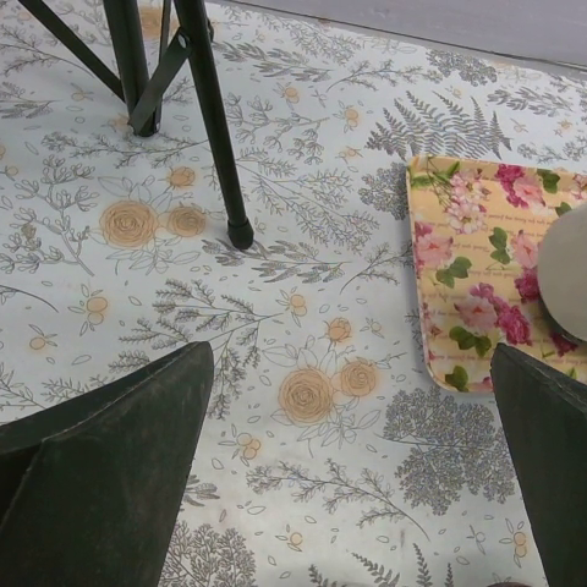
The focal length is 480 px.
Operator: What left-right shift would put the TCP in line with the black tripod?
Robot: 83 millimetres left
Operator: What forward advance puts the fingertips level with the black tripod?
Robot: Around 167 millimetres
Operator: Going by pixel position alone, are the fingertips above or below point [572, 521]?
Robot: Above
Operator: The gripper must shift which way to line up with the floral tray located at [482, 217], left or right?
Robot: Right
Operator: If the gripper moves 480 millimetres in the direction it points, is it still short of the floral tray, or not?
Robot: No
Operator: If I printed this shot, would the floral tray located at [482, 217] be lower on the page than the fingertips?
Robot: No
